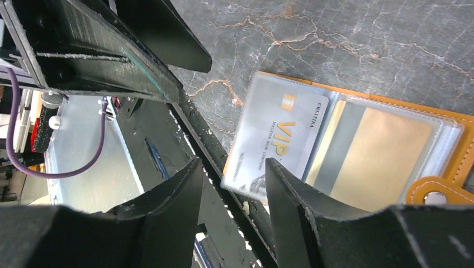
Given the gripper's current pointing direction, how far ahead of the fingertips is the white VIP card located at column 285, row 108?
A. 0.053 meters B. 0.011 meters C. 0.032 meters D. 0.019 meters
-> A.
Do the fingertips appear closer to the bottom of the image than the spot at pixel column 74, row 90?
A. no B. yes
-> B.
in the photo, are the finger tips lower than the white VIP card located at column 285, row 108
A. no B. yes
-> B.
